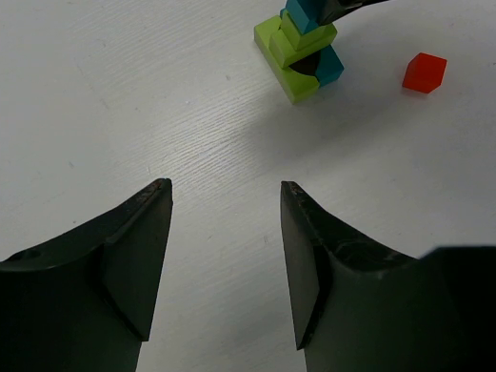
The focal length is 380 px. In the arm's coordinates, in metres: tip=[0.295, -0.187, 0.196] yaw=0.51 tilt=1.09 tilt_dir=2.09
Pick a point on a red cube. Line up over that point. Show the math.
Red cube: pixel (426, 72)
Where the gripper would land: (235, 208)
Gap right in the image ≈ 0.165 m
Gap up in the image ≈ 0.115 m
Image right, in the arm's axes = (cos(yaw), sin(yaw)) = (cos(0.51), sin(0.51)) = (0.873, 0.488)
Image up, in the arm's axes = (-sin(yaw), cos(yaw)) = (-0.488, 0.873)
Move = gap right · image right + gap up · image up = 0.165 · (0.873, 0.488) + 0.115 · (-0.488, 0.873) = (0.088, 0.181) m
New position = tip + move = (0.295, -0.187) + (0.088, 0.181) = (0.383, -0.006) m
Distance to move = √(0.088² + 0.181²) = 0.201 m
Lined up to begin with (within 0.02 m)? 0.201 ≥ 0.02, so no
